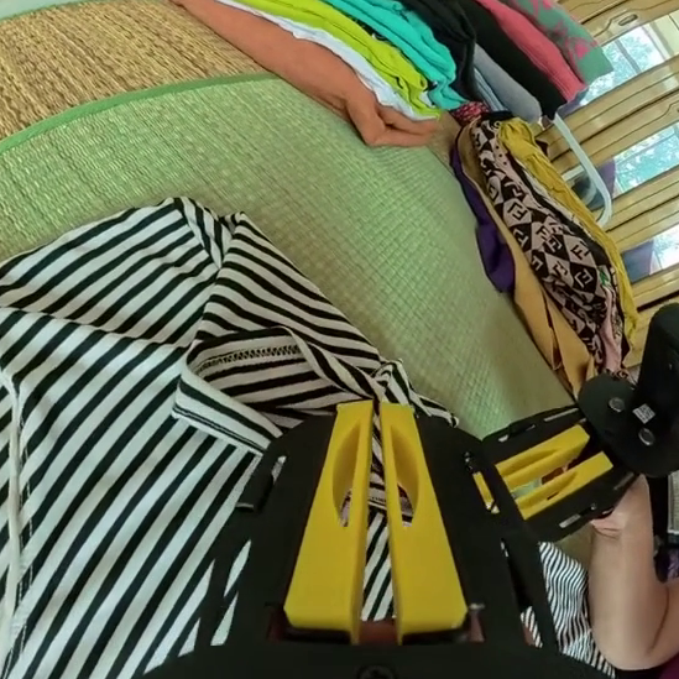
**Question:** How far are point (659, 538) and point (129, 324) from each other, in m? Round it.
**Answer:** 1.36 meters

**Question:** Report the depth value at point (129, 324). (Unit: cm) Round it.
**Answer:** 17 centimeters

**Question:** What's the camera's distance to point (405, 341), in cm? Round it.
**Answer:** 30 centimeters

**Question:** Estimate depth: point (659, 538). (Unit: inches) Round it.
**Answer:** 26 inches

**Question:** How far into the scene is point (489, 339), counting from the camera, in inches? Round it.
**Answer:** 16 inches

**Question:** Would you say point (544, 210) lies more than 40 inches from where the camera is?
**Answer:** no

